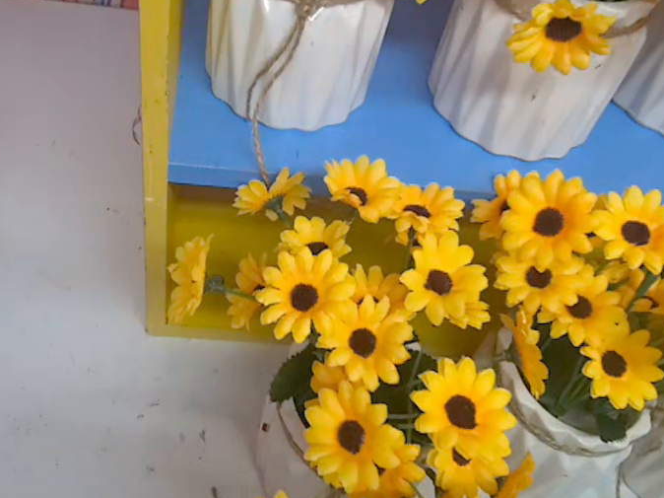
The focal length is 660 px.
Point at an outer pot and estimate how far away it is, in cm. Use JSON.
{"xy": [318, 88], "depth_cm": 31.8}
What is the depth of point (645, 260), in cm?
26.5
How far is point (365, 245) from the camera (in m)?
0.32
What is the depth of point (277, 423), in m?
0.33
